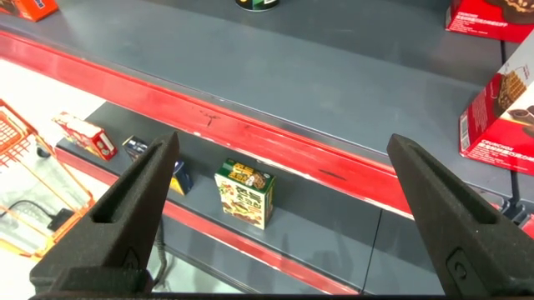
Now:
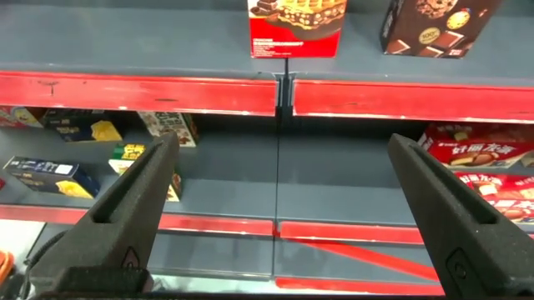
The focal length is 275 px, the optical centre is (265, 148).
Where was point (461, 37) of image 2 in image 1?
out of view
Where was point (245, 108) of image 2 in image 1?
hidden
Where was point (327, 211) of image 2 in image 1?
out of view
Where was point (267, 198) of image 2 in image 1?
[357, 262]
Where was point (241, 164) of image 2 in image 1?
[337, 210]
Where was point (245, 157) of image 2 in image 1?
[343, 203]
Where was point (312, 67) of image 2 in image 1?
out of view
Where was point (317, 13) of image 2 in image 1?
out of view
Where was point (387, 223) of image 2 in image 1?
out of view
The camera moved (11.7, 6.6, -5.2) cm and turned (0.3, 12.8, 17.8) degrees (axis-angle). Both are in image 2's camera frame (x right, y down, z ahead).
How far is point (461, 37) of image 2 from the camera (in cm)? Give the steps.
In image 1: out of view, so can't triangulate
Estimated depth ≈ 27.7 cm
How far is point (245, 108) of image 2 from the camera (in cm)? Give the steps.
In image 1: hidden, so can't triangulate
Estimated depth ≈ 31.6 cm
